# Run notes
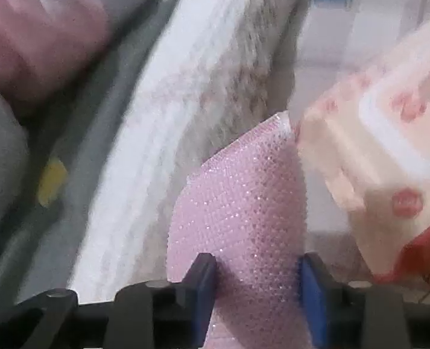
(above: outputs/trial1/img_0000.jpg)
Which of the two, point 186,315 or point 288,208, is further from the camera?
point 288,208

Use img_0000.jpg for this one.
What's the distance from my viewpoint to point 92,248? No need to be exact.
about 28 centimeters

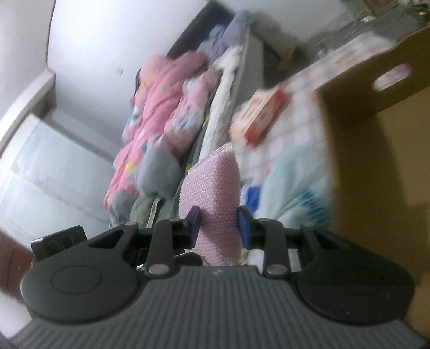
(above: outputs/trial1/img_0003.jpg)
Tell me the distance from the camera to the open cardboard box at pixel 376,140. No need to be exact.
about 28 centimeters

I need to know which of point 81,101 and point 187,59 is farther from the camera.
point 81,101

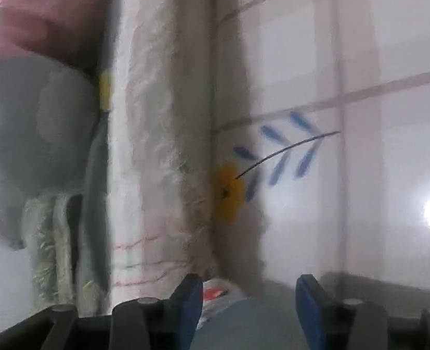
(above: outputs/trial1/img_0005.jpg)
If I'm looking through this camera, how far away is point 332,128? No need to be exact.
about 14 centimeters

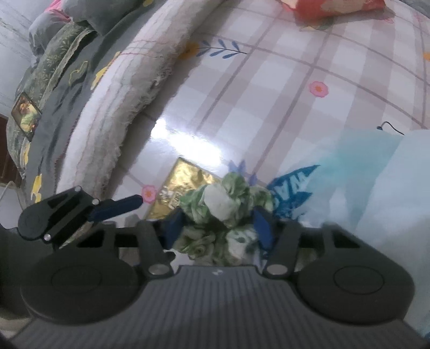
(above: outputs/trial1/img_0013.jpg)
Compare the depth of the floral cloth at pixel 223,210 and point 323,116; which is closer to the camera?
the floral cloth at pixel 223,210

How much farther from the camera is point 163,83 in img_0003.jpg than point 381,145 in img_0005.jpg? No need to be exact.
139 centimeters

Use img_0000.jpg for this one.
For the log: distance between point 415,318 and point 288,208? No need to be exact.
about 6 centimeters

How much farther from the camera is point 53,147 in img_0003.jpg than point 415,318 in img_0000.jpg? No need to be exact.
230 centimeters

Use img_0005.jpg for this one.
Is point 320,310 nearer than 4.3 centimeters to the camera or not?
no

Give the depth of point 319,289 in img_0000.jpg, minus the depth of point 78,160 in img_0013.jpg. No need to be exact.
-9 centimeters

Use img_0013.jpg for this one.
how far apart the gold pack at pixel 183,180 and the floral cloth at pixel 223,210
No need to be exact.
about 9 centimeters

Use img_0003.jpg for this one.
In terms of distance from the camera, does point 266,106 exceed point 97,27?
no

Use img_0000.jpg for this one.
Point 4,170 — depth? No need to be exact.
about 41 centimeters

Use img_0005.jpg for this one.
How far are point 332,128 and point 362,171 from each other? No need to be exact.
about 2 centimeters

